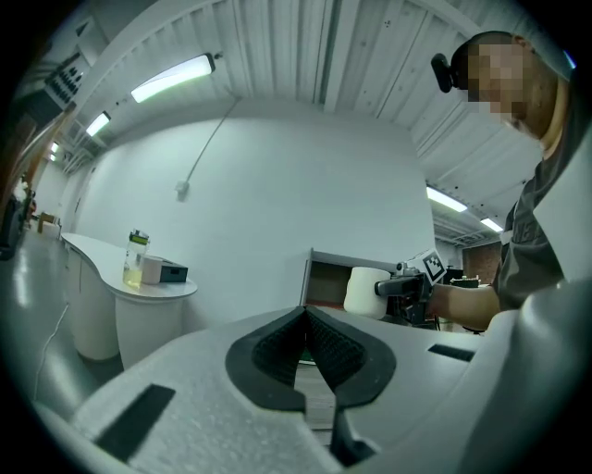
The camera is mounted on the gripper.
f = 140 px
which farther the surface at [335, 135] vs the surface at [318, 260]: surface at [335, 135]
less depth (the surface at [375, 343] vs the surface at [314, 211]): surface at [375, 343]
closest between the surface at [333, 118] and the surface at [190, 280]: surface at [190, 280]
the surface at [318, 300] observed depth (millimeters): 712
the surface at [190, 280] to the surface at [335, 135] straight line (millimeters): 1429
